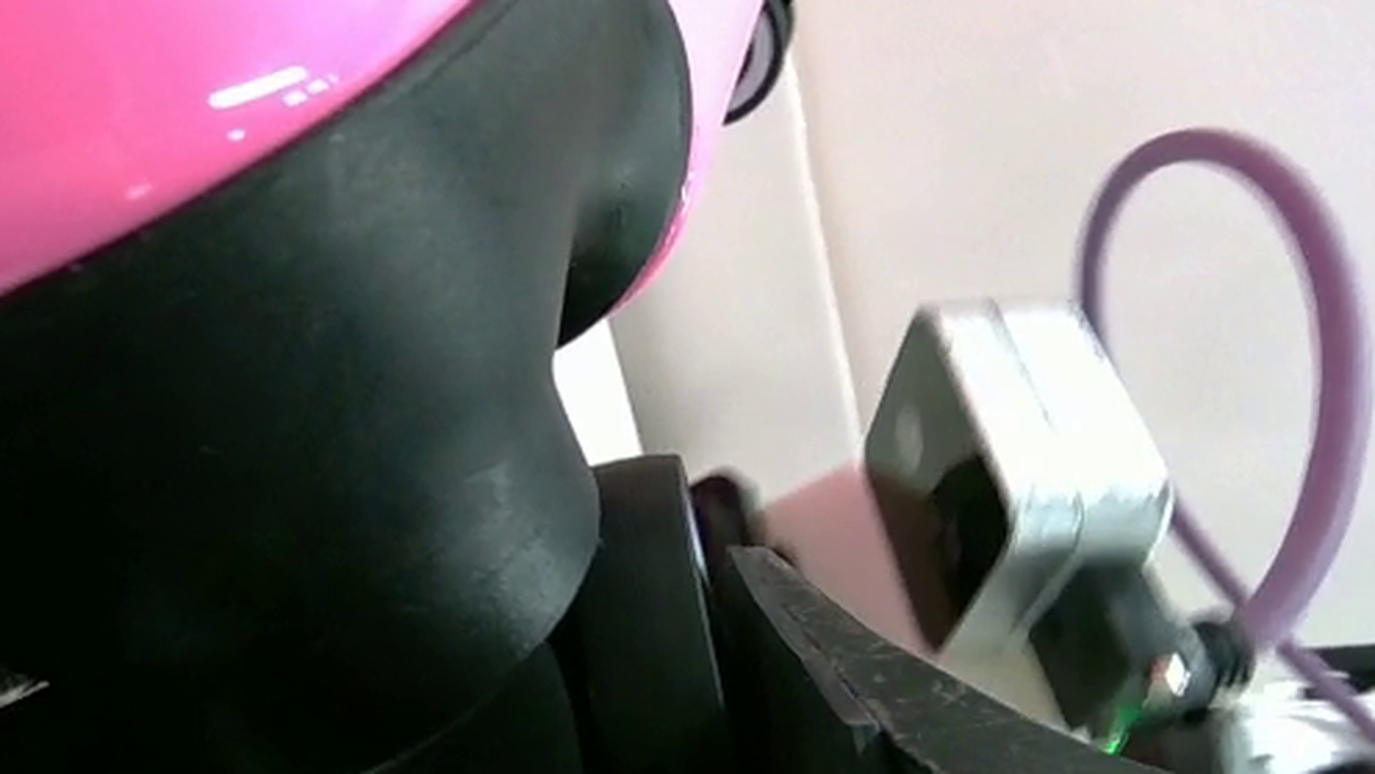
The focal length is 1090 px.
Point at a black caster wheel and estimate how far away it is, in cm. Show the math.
Pixel: (652, 714)
Edges: (591, 706), (719, 682)
Size in the image = √((719 - 591)² + (706 - 682)²) = 130 px
Physical size ≈ 1.4 cm
Depth = focal length · physical size / size in the image = 1090 · 1.4 / 130 = 11.7 cm
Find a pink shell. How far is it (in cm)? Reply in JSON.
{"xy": [81, 18], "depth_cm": 5.4}
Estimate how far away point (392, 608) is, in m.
0.076
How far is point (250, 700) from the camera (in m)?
0.076
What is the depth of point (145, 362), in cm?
6.2
